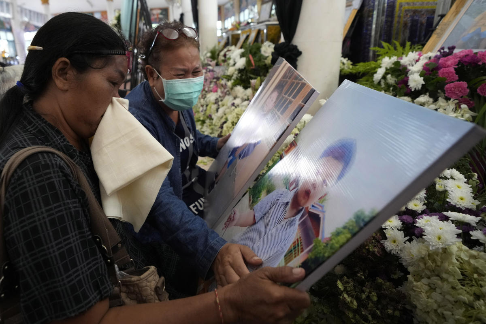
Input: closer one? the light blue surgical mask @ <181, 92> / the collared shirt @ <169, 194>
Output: the collared shirt
